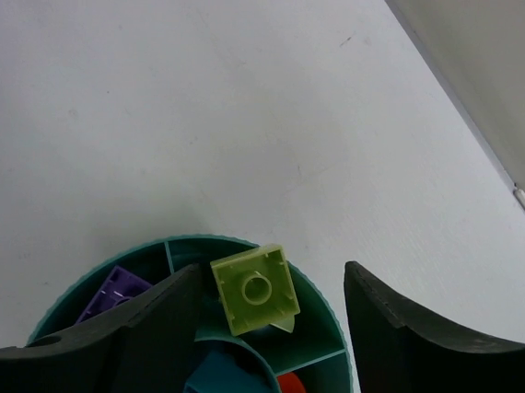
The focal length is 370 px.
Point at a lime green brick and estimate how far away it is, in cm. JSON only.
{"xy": [253, 280], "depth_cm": 16.1}
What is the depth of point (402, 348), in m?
0.075
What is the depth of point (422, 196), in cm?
32.8
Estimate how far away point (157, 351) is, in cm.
9.8
